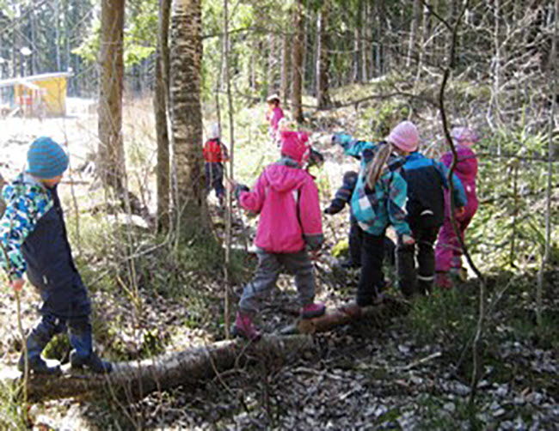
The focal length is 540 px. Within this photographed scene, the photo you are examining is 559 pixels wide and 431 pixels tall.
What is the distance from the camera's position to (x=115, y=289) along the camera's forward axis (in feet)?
18.4

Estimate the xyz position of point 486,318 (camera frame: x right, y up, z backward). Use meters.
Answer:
(1.44, -0.72, -3.79)

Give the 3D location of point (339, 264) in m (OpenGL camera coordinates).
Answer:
(0.72, -0.59, -6.54)

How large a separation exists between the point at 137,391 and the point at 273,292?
2.27m

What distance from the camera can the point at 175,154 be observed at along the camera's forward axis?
21.5 ft

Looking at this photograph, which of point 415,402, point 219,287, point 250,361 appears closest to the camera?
point 415,402

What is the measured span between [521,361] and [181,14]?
4.97m

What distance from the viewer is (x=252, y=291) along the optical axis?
470 cm

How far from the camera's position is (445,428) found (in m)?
3.30

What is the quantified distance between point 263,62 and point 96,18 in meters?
15.1

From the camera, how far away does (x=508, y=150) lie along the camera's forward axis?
6.30 metres

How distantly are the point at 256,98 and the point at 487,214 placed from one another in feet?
12.5

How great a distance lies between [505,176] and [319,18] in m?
14.6

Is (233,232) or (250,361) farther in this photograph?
(233,232)

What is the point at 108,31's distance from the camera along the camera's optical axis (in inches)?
364

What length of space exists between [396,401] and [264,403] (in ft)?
3.04

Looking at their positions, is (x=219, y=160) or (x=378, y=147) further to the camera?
(x=219, y=160)

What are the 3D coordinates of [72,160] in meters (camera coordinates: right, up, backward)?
(-6.33, 1.70, -16.62)

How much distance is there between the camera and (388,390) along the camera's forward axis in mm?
3986

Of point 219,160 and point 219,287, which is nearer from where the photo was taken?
point 219,287

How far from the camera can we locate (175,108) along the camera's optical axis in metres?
6.40

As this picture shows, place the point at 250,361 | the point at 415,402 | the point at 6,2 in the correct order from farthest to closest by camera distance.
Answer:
1. the point at 6,2
2. the point at 250,361
3. the point at 415,402

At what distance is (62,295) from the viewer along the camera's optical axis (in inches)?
149
